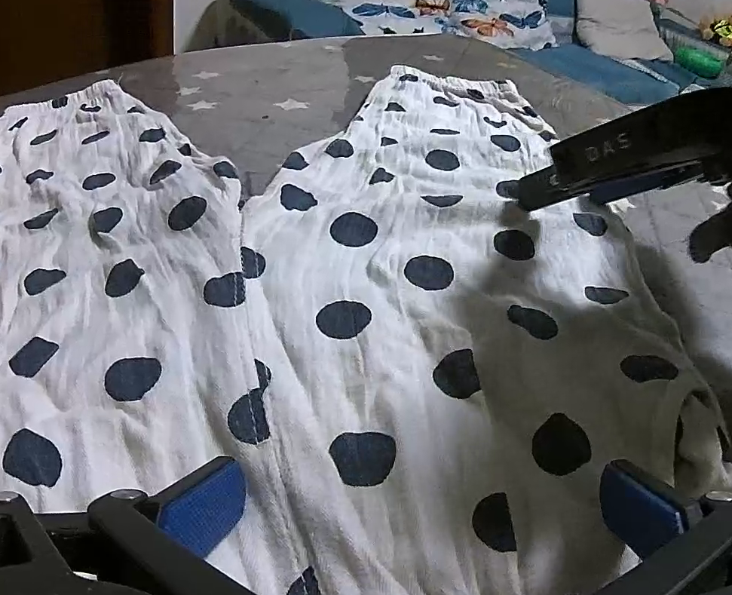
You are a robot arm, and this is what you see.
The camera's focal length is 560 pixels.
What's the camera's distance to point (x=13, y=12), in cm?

167.6 centimetres, roughly.

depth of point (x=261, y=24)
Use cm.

The camera is 150.8 centimetres from point (x=261, y=24).

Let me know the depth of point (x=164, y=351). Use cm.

I'd estimate 18.9 centimetres.

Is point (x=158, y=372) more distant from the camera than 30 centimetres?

No

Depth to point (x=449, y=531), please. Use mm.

It's roughly 141 millimetres from the lens.

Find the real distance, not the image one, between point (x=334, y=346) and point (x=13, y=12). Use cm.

Roughly 233.4 centimetres in a straight line.

